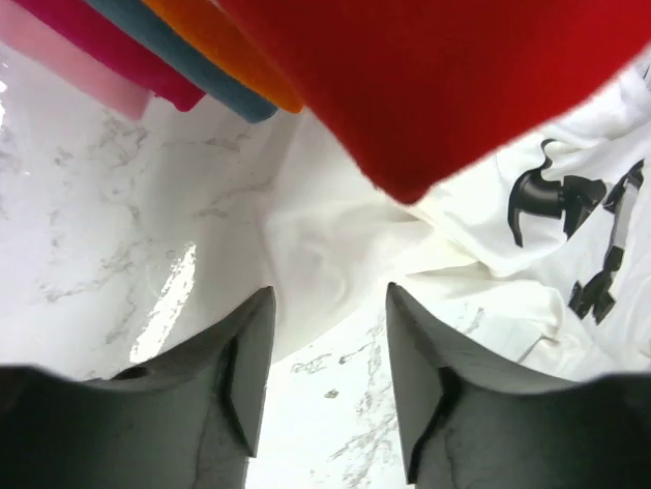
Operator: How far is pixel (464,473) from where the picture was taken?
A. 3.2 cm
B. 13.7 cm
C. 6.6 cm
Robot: C
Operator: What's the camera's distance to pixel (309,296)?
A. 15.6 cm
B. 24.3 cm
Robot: B
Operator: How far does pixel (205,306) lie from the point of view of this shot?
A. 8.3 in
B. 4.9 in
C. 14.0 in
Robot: A
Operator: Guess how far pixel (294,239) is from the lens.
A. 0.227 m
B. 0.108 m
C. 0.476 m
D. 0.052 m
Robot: A
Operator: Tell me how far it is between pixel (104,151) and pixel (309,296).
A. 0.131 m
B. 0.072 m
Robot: A
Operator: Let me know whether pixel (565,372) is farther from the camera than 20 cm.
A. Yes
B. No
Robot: A
